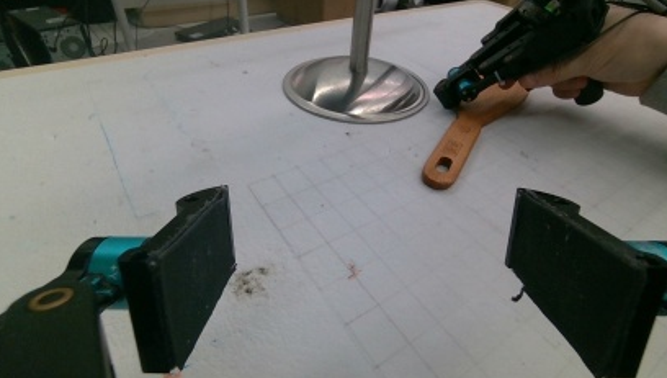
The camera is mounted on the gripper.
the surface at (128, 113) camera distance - 305 mm.
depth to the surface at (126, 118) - 299 mm.
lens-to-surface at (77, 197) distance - 227 mm.
